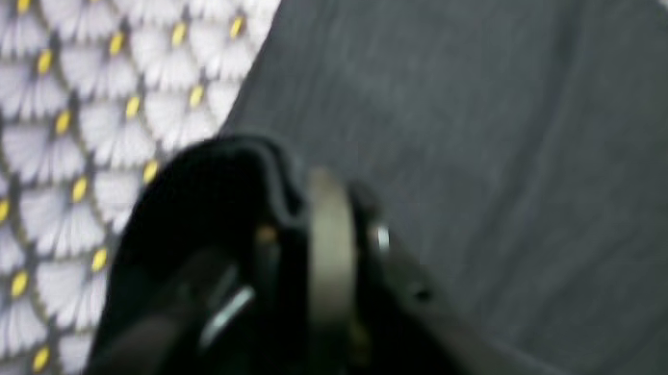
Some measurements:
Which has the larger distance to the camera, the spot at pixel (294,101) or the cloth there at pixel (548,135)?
The cloth there at pixel (548,135).
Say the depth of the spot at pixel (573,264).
About 272 mm.
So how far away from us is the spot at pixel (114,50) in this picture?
About 217 mm.
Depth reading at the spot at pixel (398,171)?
About 250 mm.
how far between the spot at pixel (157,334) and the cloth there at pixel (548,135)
About 267 mm.
